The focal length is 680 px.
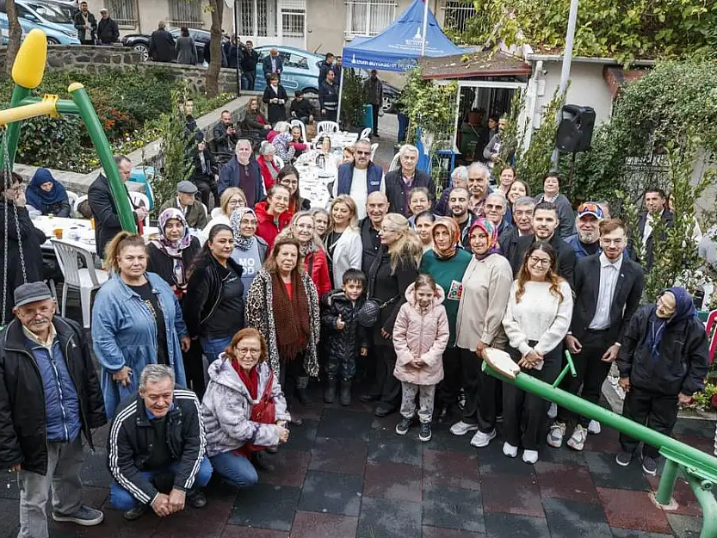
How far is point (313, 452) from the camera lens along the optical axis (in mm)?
4987

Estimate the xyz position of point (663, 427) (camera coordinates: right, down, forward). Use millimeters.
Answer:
(2164, 1125, 4865)

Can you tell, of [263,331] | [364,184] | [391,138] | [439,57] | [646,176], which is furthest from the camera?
[391,138]

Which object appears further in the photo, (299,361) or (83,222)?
(83,222)

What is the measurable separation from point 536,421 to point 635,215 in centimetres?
223

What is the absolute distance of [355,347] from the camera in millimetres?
5594

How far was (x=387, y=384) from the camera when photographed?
5528mm

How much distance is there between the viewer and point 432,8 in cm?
2110

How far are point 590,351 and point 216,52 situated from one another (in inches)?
461

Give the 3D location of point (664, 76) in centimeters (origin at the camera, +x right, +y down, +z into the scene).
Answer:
(373, -236, 837)

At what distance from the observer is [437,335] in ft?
16.6

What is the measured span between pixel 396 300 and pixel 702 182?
280cm

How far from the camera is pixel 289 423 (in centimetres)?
533

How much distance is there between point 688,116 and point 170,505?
6.41 m

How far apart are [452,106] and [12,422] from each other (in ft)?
30.6

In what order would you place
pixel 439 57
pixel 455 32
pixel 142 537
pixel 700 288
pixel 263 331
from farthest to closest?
pixel 455 32
pixel 439 57
pixel 700 288
pixel 263 331
pixel 142 537

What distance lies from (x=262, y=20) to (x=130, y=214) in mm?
19588

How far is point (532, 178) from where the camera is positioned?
8.78 metres

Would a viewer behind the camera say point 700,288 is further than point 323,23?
No

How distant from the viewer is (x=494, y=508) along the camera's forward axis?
4.48 metres

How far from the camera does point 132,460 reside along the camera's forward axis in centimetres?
396

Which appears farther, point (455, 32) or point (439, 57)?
point (455, 32)

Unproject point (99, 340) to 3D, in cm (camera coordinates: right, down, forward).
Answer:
(-159, 44, 418)
